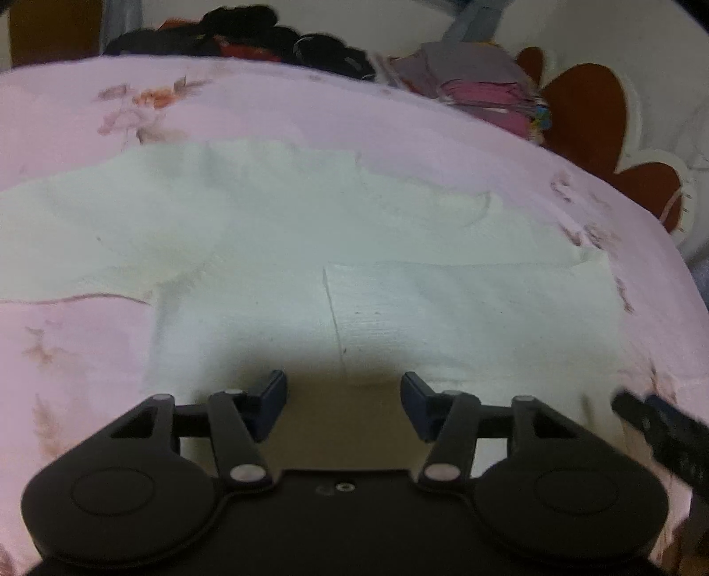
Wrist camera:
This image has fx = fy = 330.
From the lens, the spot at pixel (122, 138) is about 21.5 cm away.
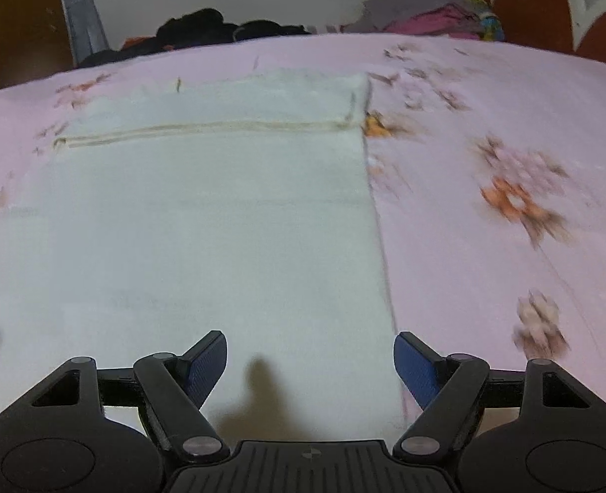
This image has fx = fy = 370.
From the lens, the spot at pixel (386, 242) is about 25.5 cm away.
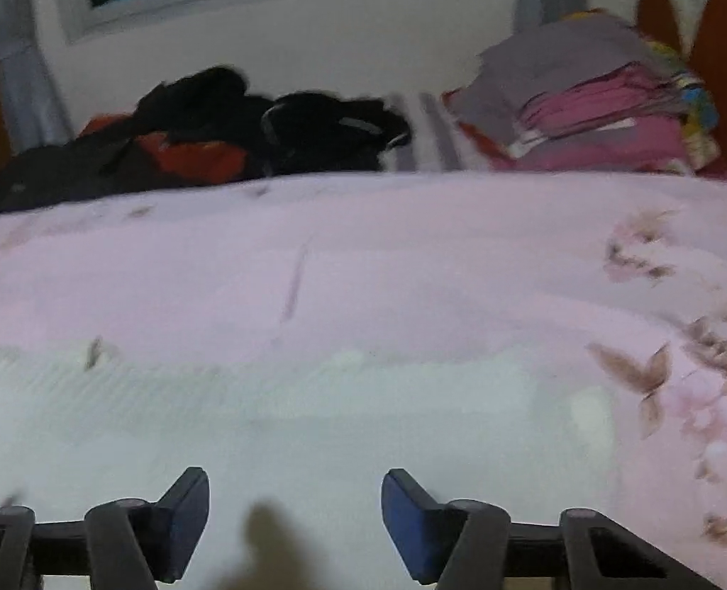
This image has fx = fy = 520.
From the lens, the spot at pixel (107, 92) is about 171.6 cm away.
